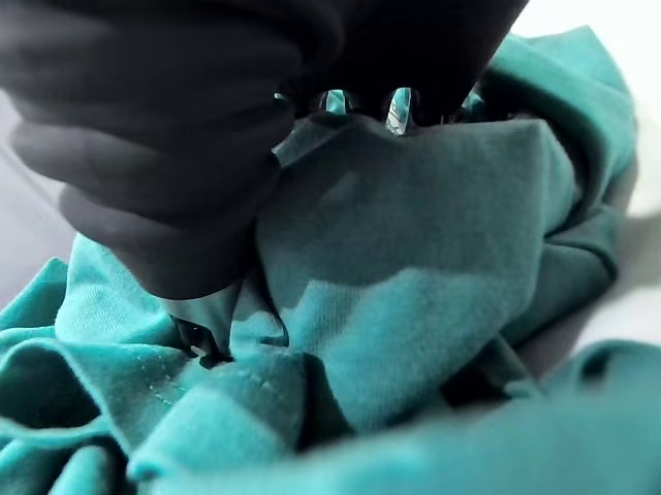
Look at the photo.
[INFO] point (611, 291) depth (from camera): 7.7 cm
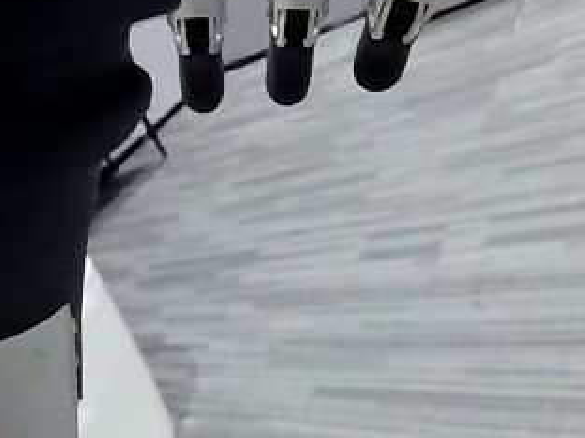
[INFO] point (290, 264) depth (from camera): 171.2 cm
